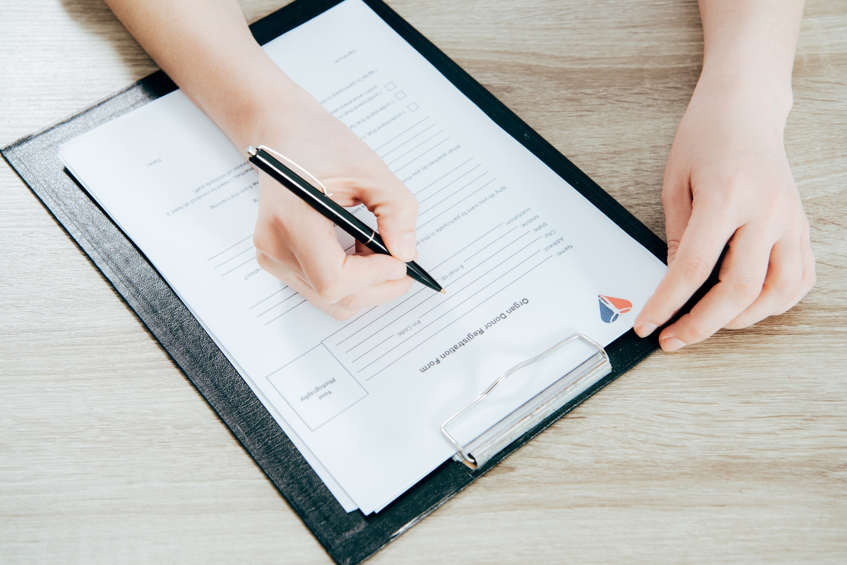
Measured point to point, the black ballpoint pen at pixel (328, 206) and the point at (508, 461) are 168 millimeters apart.
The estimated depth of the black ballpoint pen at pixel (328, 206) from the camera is 328 millimeters.
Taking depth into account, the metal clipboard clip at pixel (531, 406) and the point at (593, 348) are 51 millimeters apart.
